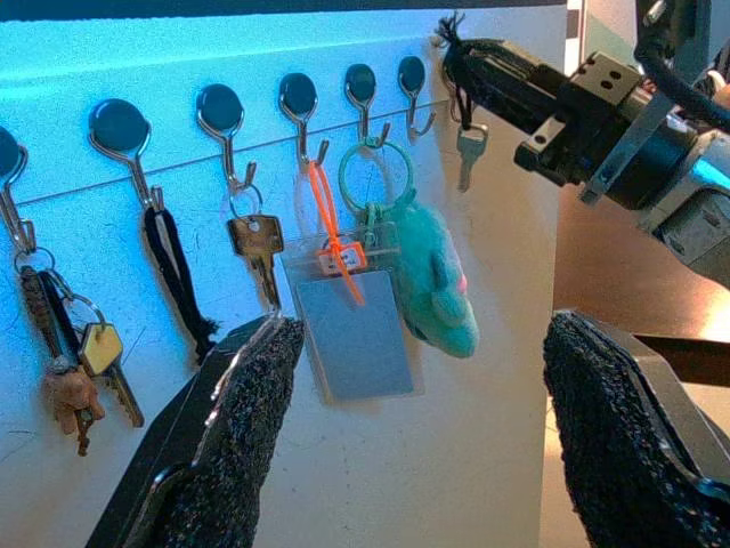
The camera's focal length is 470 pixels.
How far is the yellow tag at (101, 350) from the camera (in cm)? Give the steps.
True span ≈ 1.7 cm
Endpoints: (89, 326), (109, 366)
Span in pixels = √((109 − 89)² + (366 − 326)²) = 45 px
Distance from the camera = focal length × true span ÷ span in pixels = 470 × 1.7 ÷ 45 = 17.8 cm
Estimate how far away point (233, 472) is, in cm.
7.7
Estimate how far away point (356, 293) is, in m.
0.252
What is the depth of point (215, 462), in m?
0.072
